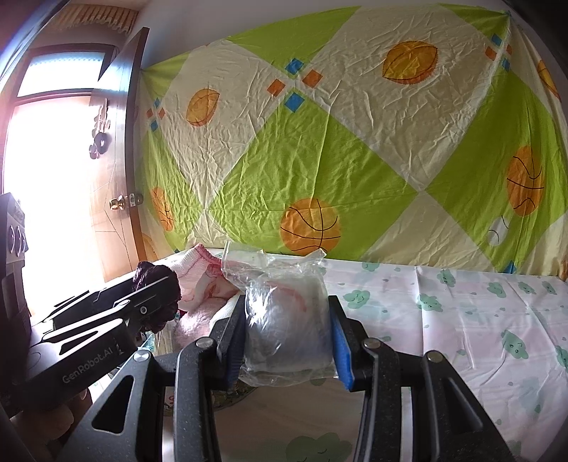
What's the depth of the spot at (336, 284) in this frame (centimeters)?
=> 40 centimeters
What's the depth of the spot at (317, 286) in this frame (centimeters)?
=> 11 centimeters
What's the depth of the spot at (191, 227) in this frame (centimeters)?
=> 67 centimeters
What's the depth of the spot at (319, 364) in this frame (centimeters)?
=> 10 centimeters
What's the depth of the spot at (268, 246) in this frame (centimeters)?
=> 57 centimeters
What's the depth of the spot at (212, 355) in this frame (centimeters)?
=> 7 centimeters
